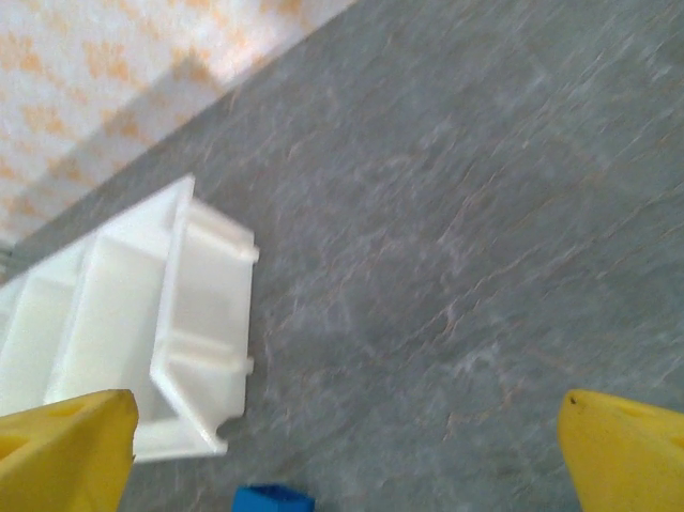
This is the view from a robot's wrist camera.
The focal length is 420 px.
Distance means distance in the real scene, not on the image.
Measured point to point, the spot at pixel x=375, y=430 and the spot at pixel x=431, y=415 are 35 mm apart.
For the spot at pixel x=33, y=400 versus the spot at pixel x=65, y=386, closer to the camera is the spot at pixel x=65, y=386.
The image puts the spot at pixel x=531, y=33 at a depth of 275 mm.
From the look of it, the spot at pixel x=375, y=430 is 232 mm from the camera.
